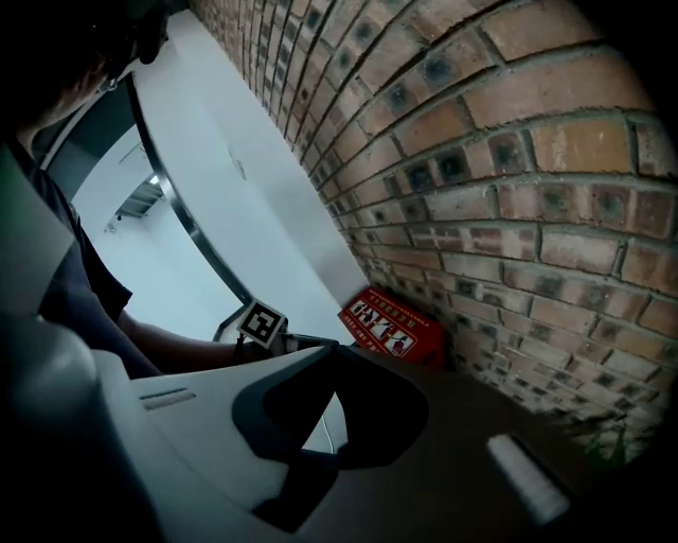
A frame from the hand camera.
The surface at (249, 279) is less than 100 centimetres from camera, true? (Y/N)
=> Y
how far is it the red box located at (391, 330) to the surface at (425, 309)
Answer in centimeters. Round it. Reply in plain English.
=> It's about 14 centimetres.
please estimate depth for the red box located at (391, 330)
Answer in centimeters. Round it. Reply in plain English.
=> Maybe 45 centimetres.
which one is more distant the surface at (272, 197) or the surface at (425, 309)
Reply in plain English.
=> That's the surface at (272, 197).
Is the surface at (442, 282) nearer the camera than the surface at (278, 316) is? (Y/N)
=> N
